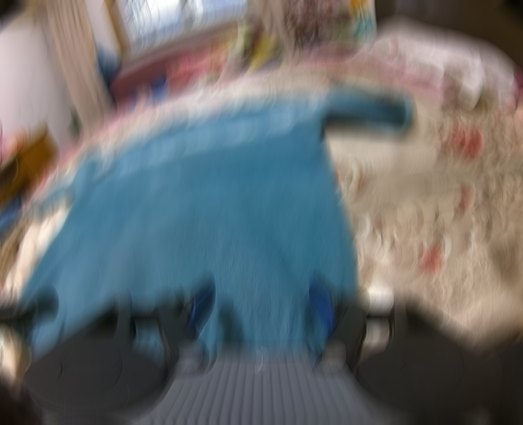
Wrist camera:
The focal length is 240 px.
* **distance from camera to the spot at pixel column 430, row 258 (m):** 0.161
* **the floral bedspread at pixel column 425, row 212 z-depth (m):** 0.196
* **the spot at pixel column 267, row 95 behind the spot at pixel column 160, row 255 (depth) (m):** 0.369
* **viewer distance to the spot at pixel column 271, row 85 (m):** 0.674
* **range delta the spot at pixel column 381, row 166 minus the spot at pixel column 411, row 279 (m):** 0.103
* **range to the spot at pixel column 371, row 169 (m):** 0.258
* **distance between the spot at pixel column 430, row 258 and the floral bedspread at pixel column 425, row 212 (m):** 0.056
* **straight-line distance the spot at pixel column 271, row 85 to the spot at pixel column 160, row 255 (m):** 0.671
